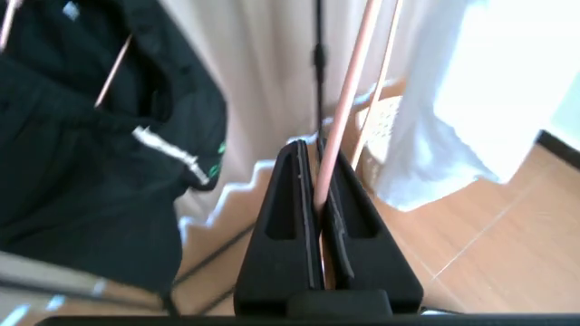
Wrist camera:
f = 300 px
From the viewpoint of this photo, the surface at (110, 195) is 14 in away.
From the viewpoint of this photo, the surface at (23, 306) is 44 in away.
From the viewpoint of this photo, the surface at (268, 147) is 52 in away.
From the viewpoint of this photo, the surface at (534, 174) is 52 in away.
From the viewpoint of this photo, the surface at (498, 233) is 47 in away.
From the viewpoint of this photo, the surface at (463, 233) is 48 in away.
